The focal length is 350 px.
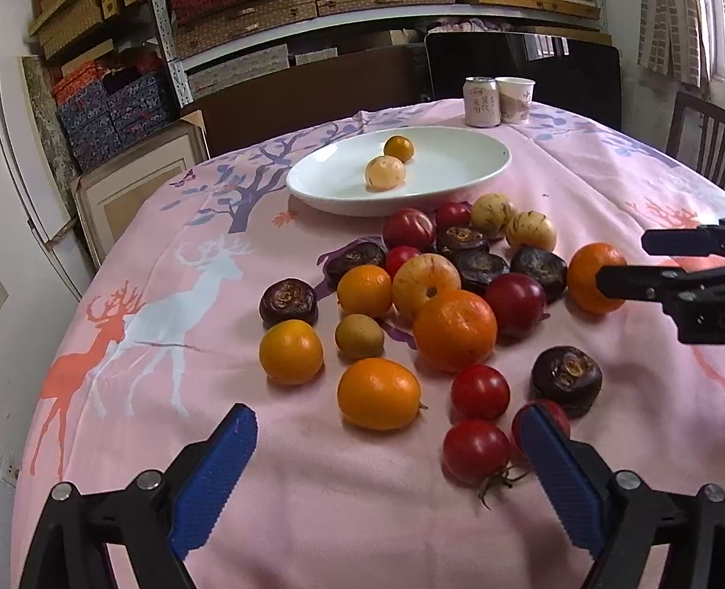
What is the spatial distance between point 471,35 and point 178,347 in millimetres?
1357

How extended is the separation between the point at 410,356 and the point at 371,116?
2.111 feet

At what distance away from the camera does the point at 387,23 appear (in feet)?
3.548

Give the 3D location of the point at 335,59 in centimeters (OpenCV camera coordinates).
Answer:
(-11.6, -86.8, 107.9)

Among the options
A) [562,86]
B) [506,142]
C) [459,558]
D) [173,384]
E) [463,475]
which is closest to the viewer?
[459,558]

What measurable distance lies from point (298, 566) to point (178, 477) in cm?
9.0

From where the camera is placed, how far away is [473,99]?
51.8cm

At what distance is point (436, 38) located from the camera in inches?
39.24

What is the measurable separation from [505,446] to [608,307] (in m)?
0.120

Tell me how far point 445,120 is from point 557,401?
0.588m

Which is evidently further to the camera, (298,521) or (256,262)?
(256,262)

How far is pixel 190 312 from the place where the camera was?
27.4 centimetres

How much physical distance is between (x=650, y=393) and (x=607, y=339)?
0.049 m

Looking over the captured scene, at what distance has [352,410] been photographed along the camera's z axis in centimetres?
16.0

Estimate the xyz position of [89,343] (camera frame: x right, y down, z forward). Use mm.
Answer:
(-275, 44, 269)

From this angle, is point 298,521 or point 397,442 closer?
point 298,521

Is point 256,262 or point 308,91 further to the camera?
point 308,91

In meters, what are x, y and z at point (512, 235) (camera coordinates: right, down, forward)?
(0.113, -0.046, 0.245)

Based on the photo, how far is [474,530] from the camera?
113mm

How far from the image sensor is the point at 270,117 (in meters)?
1.154

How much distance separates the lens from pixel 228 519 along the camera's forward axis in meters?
0.141

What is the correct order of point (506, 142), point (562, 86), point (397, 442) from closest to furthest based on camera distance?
point (397, 442)
point (506, 142)
point (562, 86)

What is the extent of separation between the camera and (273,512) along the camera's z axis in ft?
0.464
